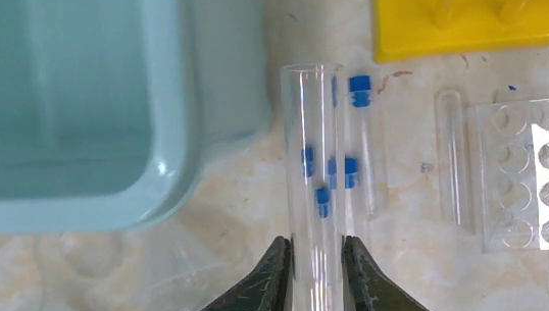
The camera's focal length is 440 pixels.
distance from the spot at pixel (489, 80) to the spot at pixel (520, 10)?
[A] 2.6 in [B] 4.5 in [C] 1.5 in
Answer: C
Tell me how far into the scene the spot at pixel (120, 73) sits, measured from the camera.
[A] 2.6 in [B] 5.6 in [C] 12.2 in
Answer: C
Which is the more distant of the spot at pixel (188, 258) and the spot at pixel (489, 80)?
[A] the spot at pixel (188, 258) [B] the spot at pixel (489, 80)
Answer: A
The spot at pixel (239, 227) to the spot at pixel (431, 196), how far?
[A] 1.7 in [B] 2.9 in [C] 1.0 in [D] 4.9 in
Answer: D
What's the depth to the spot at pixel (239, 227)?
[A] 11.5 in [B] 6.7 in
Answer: A
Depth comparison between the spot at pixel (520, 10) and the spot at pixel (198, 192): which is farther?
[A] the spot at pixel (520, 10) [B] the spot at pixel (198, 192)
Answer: B
